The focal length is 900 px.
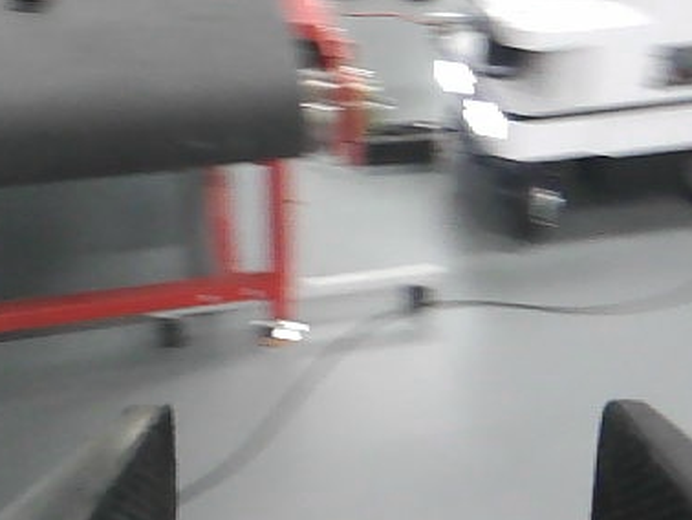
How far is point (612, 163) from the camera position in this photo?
7.855 ft

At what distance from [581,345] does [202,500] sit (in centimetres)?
78.3

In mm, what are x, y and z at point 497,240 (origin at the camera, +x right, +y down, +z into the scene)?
(350, -45, 2081)

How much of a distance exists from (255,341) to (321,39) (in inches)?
36.01

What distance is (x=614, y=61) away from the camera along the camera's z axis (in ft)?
6.011

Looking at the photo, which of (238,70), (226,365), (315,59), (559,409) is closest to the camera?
(238,70)

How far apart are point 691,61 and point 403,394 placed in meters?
0.949

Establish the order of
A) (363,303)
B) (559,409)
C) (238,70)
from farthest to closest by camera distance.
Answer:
(363,303) > (559,409) > (238,70)

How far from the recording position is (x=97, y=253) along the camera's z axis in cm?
204.8

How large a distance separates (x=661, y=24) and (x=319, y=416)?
1043mm

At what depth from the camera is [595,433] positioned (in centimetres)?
148.4

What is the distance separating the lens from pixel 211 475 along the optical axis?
149.4 cm

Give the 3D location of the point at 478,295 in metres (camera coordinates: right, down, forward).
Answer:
(0.280, 0.076, 1.899)

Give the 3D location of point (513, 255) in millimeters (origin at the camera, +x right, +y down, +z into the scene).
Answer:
(379, -10, 2029)

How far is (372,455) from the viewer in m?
1.523

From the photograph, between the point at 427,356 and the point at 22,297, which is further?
the point at 22,297

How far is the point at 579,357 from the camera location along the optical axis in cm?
172.8

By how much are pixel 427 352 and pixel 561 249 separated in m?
0.489

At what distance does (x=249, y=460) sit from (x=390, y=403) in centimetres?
27.3

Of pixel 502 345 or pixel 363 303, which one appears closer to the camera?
pixel 502 345

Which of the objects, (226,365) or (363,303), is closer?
(226,365)

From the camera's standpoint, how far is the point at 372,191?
2.289 m

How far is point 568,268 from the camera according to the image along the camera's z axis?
198.1 cm
